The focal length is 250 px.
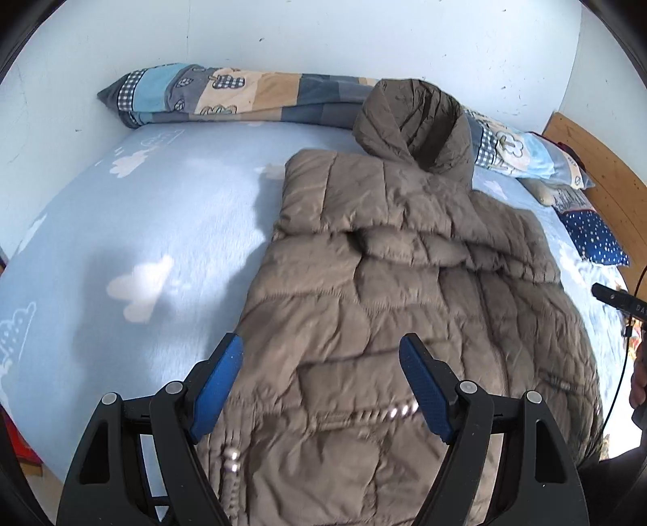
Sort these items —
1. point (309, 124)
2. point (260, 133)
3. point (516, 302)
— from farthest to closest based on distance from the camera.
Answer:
point (309, 124) → point (260, 133) → point (516, 302)

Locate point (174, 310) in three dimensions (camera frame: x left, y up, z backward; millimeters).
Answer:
(154, -42, -226)

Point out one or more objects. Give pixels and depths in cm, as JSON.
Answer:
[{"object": "light blue bed sheet", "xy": [141, 227], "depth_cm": 29.7}, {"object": "brown quilted hooded jacket", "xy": [404, 283], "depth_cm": 23.5}]

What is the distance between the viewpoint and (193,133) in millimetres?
561

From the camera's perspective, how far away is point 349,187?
0.28 m

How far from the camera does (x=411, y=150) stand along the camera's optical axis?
0.49 meters

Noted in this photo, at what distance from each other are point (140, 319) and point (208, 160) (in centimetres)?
37.3

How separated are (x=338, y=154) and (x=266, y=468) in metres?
0.39

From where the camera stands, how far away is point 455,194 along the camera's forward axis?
0.31 meters

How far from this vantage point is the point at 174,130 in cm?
58.1

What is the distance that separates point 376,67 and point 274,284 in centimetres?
114.4

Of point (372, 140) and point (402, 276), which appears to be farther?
point (372, 140)

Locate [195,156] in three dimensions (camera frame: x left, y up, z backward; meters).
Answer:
(0.279, 0.252, -0.459)

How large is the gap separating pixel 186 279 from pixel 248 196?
0.18m

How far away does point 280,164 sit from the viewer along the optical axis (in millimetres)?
458

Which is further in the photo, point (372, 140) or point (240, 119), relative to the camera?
point (240, 119)

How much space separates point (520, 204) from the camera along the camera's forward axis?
1.849 feet

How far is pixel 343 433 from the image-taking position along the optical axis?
149 mm
